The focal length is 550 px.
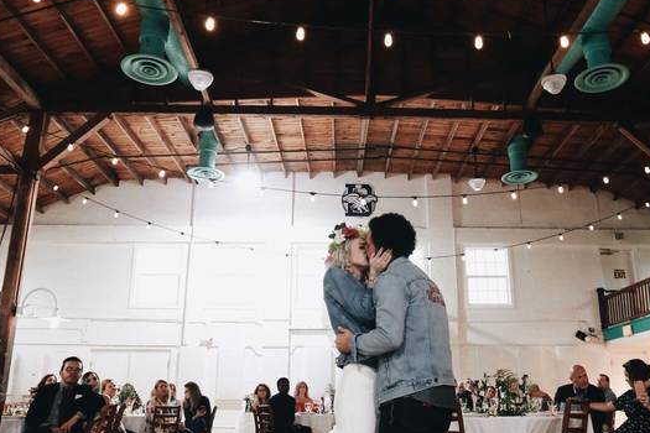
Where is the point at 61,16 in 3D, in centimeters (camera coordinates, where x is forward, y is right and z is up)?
(887, -393, 297)

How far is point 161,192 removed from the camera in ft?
47.7

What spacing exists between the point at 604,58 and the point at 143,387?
11568 millimetres

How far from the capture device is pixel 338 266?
225 centimetres

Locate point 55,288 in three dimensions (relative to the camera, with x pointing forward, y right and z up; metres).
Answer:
(13.73, -6.48, -1.81)

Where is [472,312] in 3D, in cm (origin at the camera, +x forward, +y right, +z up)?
(1342, 373, -243)

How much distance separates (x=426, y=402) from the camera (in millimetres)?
1907

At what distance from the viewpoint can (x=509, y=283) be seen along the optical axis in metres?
13.7

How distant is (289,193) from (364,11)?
4992 millimetres

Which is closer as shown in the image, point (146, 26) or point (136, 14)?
point (146, 26)

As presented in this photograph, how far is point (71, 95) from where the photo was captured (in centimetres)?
1022

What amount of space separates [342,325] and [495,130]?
36.6 ft

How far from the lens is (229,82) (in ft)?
34.8

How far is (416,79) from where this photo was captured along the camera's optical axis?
10.8m

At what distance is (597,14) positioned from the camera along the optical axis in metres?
6.90

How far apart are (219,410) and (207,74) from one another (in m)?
8.52

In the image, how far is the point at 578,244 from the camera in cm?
1393

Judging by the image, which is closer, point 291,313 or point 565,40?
point 565,40

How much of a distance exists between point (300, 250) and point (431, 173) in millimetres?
3987

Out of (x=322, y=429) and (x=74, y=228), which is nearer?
(x=322, y=429)

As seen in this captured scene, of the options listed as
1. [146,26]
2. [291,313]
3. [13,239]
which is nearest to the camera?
[146,26]

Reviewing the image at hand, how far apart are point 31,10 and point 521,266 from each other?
37.7 feet

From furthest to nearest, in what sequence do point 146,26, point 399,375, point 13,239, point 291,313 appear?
1. point 291,313
2. point 13,239
3. point 146,26
4. point 399,375
